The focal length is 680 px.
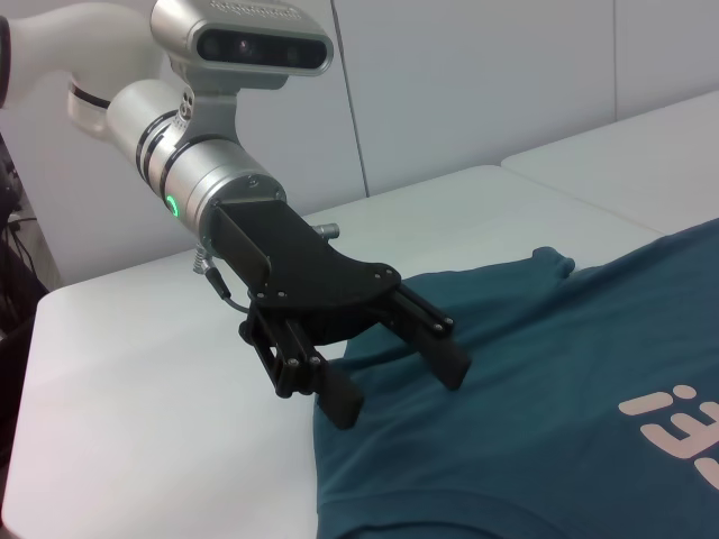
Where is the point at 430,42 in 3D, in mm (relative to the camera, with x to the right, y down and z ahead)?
(82, -293, 873)

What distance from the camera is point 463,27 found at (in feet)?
2.89

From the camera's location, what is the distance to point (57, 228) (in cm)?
82.5

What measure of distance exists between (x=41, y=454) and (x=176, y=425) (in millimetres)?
103

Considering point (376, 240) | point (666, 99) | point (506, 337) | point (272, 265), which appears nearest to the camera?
point (272, 265)

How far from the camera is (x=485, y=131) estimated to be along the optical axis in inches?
37.44

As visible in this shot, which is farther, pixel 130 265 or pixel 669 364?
pixel 130 265

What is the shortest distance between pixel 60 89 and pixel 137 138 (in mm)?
402

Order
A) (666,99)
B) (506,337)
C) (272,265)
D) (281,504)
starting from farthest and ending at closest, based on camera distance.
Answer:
(666,99) → (506,337) → (281,504) → (272,265)

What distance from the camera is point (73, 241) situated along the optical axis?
2.745 feet

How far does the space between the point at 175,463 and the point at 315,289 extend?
204 mm

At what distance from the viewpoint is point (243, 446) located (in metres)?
0.48

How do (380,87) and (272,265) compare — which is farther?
(380,87)

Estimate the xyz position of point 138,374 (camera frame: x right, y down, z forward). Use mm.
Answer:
(-198, 90, 596)

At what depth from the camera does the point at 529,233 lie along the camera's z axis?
713 mm

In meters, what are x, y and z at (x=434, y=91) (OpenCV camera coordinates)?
(0.089, -0.238, 0.902)

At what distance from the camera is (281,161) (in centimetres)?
87.6

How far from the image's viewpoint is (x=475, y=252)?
2.282 ft

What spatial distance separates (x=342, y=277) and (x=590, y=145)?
66.3cm

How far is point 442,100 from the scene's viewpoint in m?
0.91

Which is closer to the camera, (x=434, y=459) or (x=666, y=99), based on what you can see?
(x=434, y=459)

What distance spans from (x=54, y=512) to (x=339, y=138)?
574mm

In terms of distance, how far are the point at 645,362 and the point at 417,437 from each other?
0.559 ft
